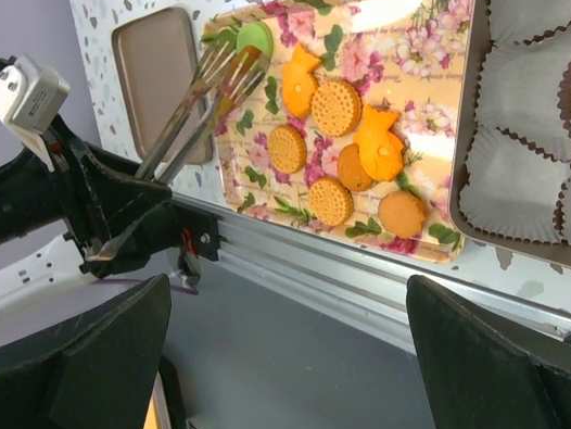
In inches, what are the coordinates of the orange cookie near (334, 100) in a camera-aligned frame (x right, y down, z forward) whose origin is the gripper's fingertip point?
1.5, -5.1, 8.4

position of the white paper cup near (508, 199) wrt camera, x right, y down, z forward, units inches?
6.0, -0.9, 11.7

